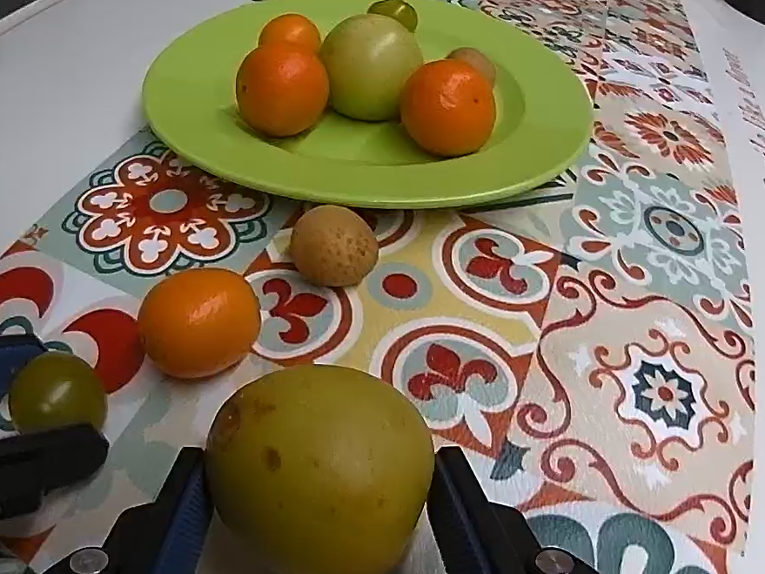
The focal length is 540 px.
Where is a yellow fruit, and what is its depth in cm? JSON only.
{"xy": [319, 460], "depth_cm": 9.3}
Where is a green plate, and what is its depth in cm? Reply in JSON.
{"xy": [204, 66], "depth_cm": 25.4}
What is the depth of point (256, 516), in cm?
9.5
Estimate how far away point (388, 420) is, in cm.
10.0
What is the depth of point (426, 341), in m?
0.166
